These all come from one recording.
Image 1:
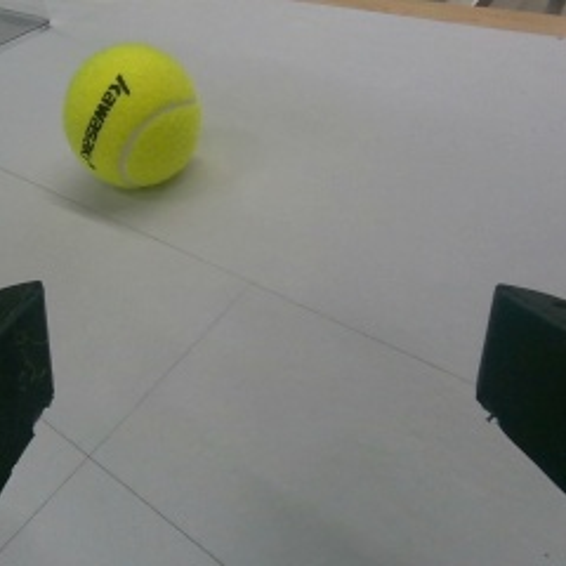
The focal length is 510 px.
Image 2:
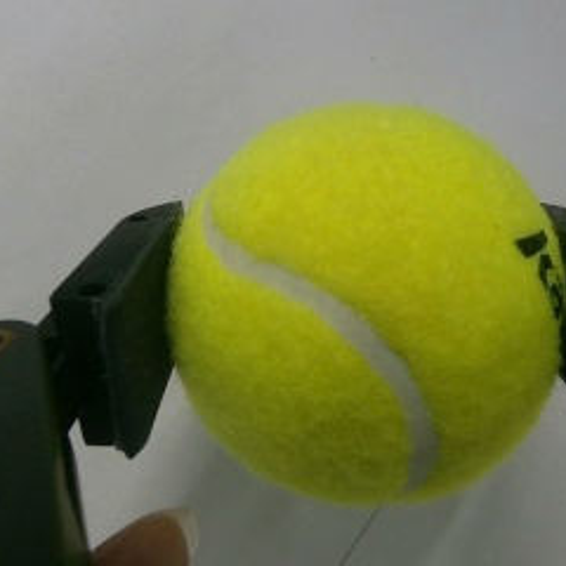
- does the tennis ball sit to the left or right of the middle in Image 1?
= left
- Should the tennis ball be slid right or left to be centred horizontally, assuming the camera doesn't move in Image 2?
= left
